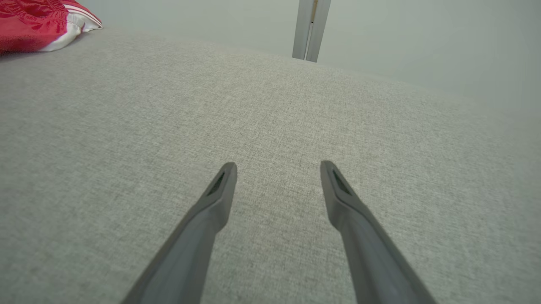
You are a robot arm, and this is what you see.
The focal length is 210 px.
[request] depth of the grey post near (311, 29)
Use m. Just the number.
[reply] 0.552
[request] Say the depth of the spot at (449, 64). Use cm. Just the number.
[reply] 49.8
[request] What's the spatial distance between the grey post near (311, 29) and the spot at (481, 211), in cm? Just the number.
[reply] 55.8
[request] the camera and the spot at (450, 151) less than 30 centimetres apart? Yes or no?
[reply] yes
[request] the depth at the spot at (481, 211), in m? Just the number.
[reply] 0.131
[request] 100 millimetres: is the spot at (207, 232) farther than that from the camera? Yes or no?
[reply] no
